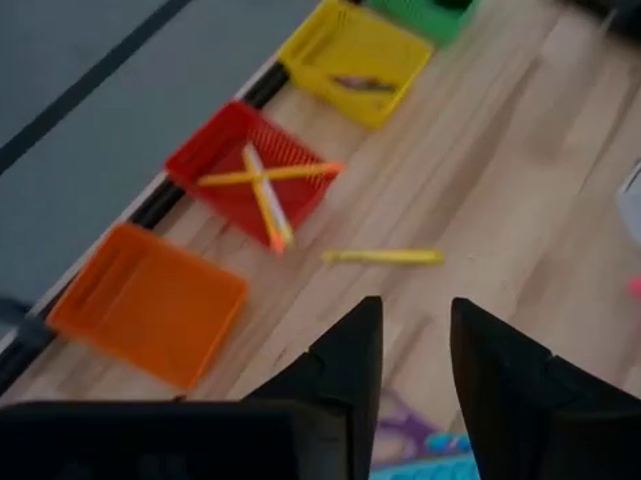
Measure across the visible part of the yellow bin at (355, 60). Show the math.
True span: about 14.9 cm
Edges: (302, 27), (406, 89)
Apparent span = sqrt((406 - 302)^2 + (89 - 27)^2) = 121 px
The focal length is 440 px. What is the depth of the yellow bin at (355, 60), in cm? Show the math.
Depth = focal length * true span / apparent span = 440 * 14.9 / 121 = 54.2 cm
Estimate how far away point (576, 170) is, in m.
0.550
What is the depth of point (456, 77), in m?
0.583
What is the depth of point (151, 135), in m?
1.440
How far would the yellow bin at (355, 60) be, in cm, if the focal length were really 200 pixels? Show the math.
Depth = focal length * true span / apparent span = 200 * 14.9 / 121 = 24.6 cm
